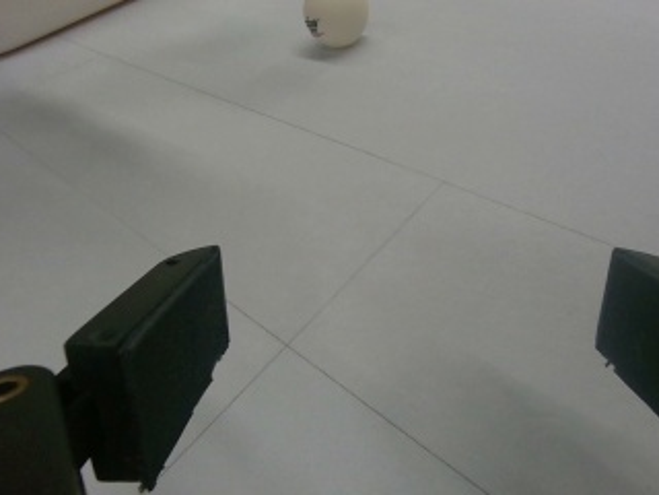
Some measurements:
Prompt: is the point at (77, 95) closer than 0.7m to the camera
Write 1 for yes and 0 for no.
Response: 1

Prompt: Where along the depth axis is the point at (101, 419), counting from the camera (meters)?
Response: Around 0.064m.

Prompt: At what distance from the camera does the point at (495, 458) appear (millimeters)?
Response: Estimated at 110mm.

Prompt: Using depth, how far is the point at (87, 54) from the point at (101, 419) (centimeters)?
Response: Looks like 36.6cm.

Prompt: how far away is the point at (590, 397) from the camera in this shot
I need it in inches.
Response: Close to 4.5in.

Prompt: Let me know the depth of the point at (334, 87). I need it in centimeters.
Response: Estimated at 25.2cm.

